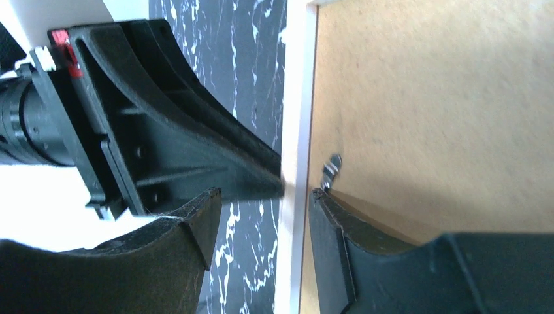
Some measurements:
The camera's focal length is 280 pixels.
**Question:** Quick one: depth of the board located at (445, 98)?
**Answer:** 9.6 centimetres.

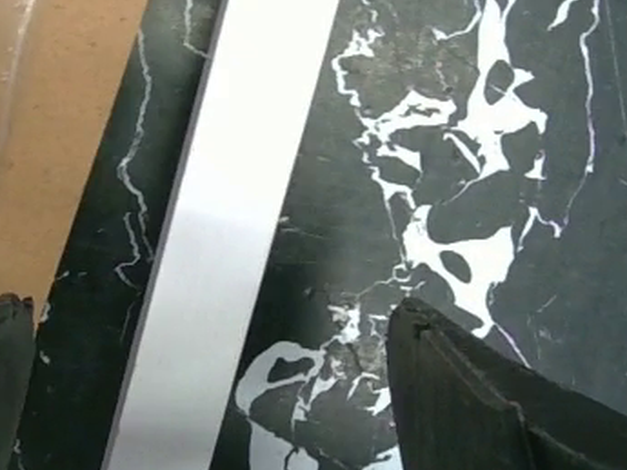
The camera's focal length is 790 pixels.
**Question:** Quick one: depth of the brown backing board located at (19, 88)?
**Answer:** 15.2 centimetres.

